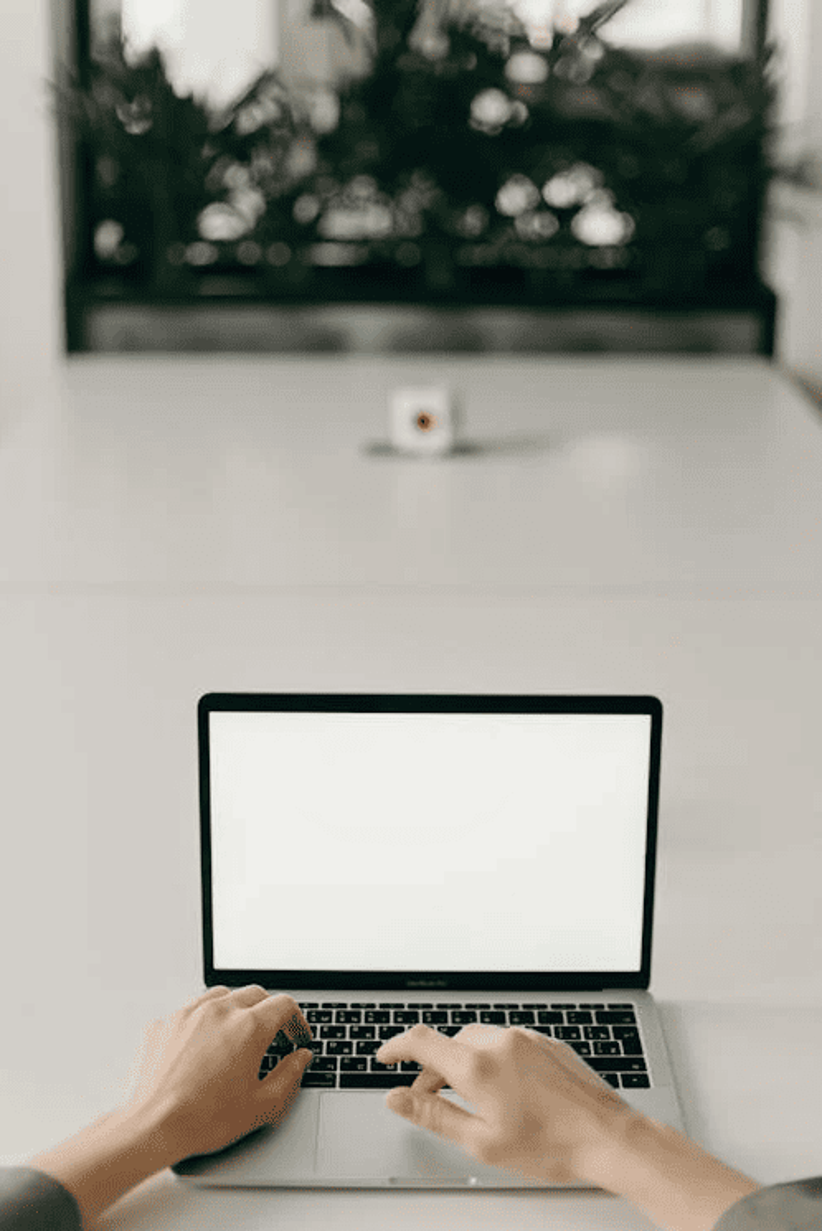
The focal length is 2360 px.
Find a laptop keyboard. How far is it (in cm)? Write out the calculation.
Location: (388, 1020)
Opposite edges: (273, 1043), (639, 1033)
Size in pixels = sqrt((639 - 273)**2 + (1043 - 1033)**2) = 366 px
Real size ~ 23.3 cm
Distance from the camera = focal length * real size / size in pixels = 2360 * 23.3 / 366 = 150.2 cm
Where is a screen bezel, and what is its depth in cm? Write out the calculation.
Location: (429, 707)
Opposite edges: (202, 835), (654, 845)
Size in pixels = sqrt((654 - 202)**2 + (845 - 835)**2) = 452 px
Real size ~ 29.6 cm
Distance from the camera = focal length * real size / size in pixels = 2360 * 29.6 / 452 = 154.5 cm
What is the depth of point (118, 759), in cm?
198.1
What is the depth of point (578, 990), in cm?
154.4
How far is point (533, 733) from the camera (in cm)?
153.4
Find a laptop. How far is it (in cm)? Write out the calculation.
Location: (429, 906)
Opposite edges: (231, 1183), (573, 698)
Size in pixels = sqrt((573 - 231)**2 + (1183 - 698)**2) = 593 px
Real size ~ 38.8 cm
Distance from the camera = focal length * real size / size in pixels = 2360 * 38.8 / 593 = 154.4 cm
